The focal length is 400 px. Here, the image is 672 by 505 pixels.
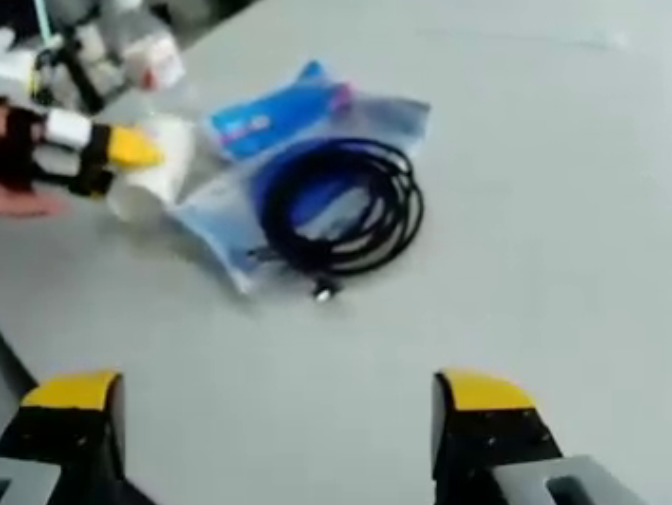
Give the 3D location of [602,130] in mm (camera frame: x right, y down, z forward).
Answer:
(235, -92, 280)

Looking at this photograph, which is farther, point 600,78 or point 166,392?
point 600,78

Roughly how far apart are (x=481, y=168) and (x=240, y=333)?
203 millimetres

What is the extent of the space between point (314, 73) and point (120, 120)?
0.321 meters

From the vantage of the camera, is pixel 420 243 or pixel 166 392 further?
pixel 420 243

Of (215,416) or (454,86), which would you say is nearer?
(215,416)

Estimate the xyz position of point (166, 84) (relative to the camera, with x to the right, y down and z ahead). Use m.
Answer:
(-0.174, -0.175, 0.367)

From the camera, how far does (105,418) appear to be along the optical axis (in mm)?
78

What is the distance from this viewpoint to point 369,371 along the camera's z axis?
0.201 meters

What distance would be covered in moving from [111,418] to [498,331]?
183 mm

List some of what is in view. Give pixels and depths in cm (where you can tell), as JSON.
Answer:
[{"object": "blue packet", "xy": [297, 112], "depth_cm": 34.0}, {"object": "black cable", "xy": [340, 207]}, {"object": "tabletop", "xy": [627, 168]}, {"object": "water bottle", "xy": [137, 37]}, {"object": "paper cup", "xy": [149, 171], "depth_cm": 27.7}]

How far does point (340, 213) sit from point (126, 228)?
0.623 ft

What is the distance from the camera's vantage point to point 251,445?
0.601ft

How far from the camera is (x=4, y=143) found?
7.73 inches

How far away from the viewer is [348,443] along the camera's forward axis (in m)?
0.178

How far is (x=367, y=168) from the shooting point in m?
0.280

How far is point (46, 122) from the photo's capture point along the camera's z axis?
205 millimetres

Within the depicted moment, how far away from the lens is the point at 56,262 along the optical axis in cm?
30.6
